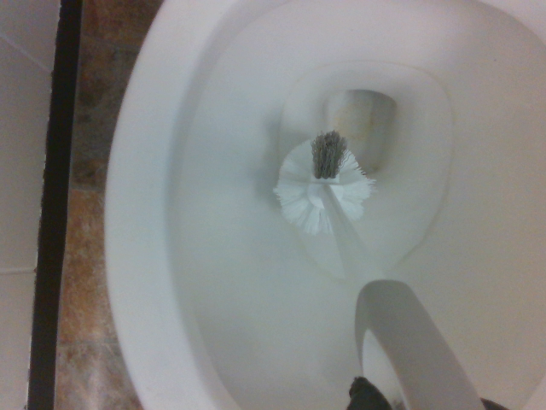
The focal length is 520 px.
<question>Where along the depth axis is the spot at 171,137, counting from the camera?</question>
<answer>13 inches</answer>
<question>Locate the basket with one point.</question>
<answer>The camera can't see the basket from here.</answer>
<question>Where along the depth axis is the drain @ 365,124, counting from the camera?</question>
<answer>24 inches</answer>
